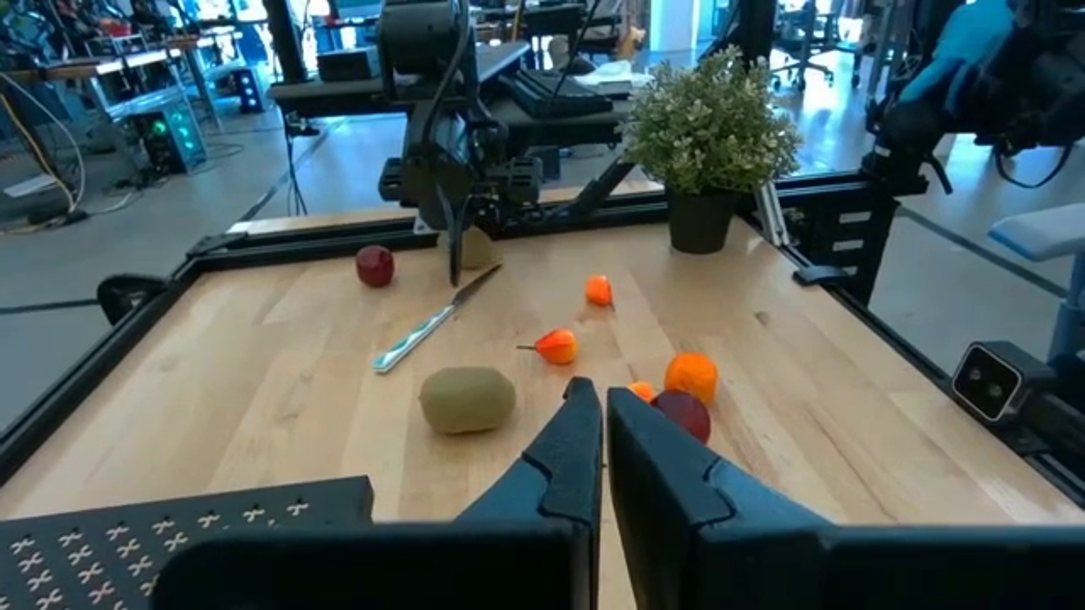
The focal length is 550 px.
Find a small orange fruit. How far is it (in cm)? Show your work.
Location: (690, 378)
Opposite edges: (668, 365), (715, 383)
Span in pixels = sqrt((715 - 668)^2 + (383 - 365)^2) = 50 px
Real span ≈ 3.7 cm
Depth = focal length * real span / span in pixels = 550 * 3.7 / 50 = 40.7 cm
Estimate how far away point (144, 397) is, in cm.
48.2
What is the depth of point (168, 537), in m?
0.188
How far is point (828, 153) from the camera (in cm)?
328.2
